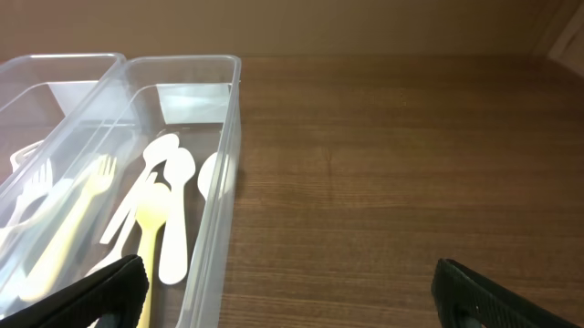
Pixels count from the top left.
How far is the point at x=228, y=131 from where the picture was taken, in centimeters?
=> Roughly 23.5 cm.
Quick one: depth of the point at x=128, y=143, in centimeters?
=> Estimated at 35.5 cm.
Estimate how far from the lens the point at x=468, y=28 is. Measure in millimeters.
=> Depth: 558 mm.
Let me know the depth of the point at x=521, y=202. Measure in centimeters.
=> Looks like 30.5 cm.
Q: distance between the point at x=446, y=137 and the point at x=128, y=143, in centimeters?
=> Just about 40.4 cm.
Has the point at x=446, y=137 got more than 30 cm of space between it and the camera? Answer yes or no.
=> Yes.
